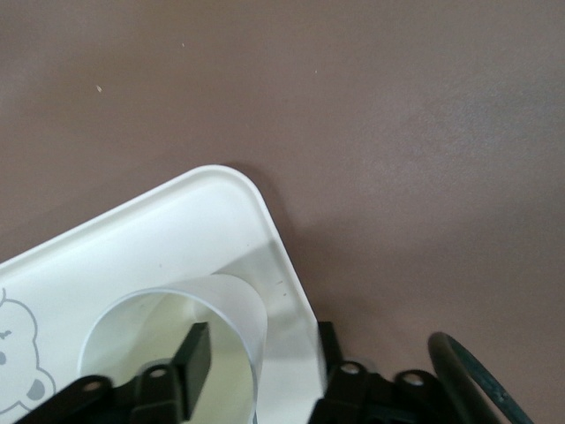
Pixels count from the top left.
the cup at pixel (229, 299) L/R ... left
